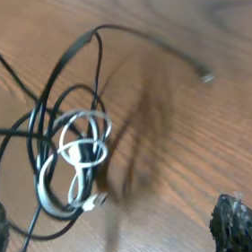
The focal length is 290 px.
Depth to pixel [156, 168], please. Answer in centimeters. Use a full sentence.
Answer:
The camera sees pixel [156, 168] at a depth of 34.7 cm.
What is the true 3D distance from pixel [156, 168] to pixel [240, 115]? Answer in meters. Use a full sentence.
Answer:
From pixel [156, 168] to pixel [240, 115] it is 0.111 m.
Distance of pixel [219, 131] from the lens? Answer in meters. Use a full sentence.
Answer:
From the viewpoint of this photo, pixel [219, 131] is 0.335 m away.
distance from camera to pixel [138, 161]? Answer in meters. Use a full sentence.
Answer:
Pixel [138, 161] lies at roughly 0.360 m from the camera.
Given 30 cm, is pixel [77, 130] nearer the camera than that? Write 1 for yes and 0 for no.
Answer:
0
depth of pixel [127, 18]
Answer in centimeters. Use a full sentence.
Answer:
From where the picture was taken, pixel [127, 18] is about 46.4 cm away.
